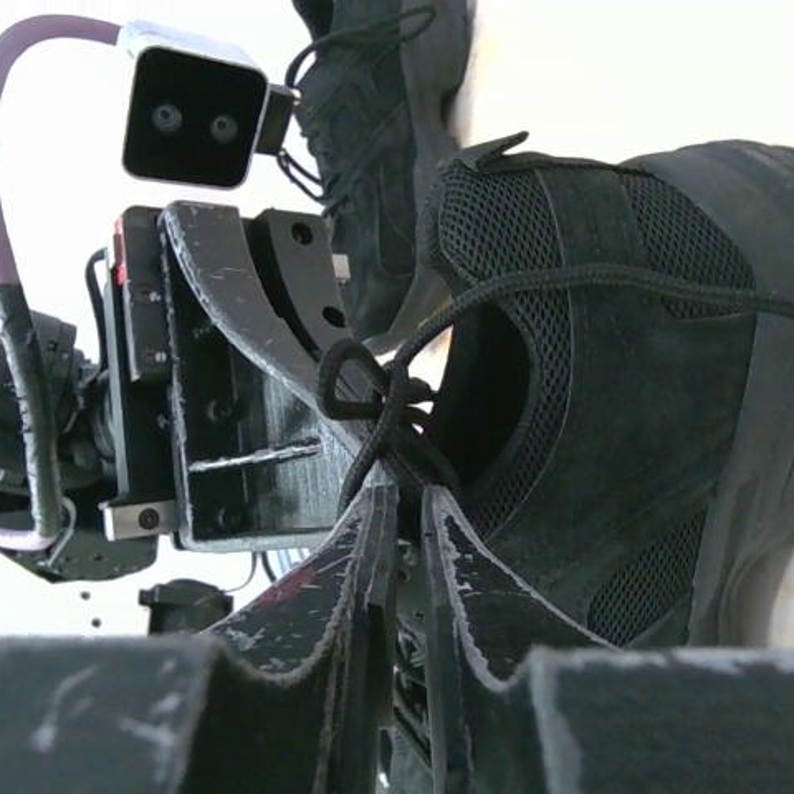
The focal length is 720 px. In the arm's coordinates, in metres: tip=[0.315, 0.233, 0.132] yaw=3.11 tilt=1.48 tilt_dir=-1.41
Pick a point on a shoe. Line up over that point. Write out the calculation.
Shoe: at (670, 401)
Spot straight below the gripper: (610, 531)
Offset right in the picture ≈ 0.024 m
Offset up in the picture ≈ 0.023 m
Picture right, in the arm's axes = (cos(yaw), sin(yaw)) = (cos(3.11), sin(3.11)) = (-1.000, 0.032)
Picture up, in the arm's axes = (-sin(yaw), cos(yaw)) = (-0.032, -1.000)
Move = offset right * picture right + offset up * picture up = 0.024 * (-1.000, 0.032) + 0.023 * (-0.032, -1.000) = (-0.025, -0.022) m
Goal = tip + move = (0.315, 0.233) + (-0.025, -0.022) = (0.290, 0.211) m
Distance to move = sqrt((-0.025)^2 + (-0.022)^2) = 0.033 m
Lined up before moving (within 0.02 m)? 0.033 >= 0.02, so no
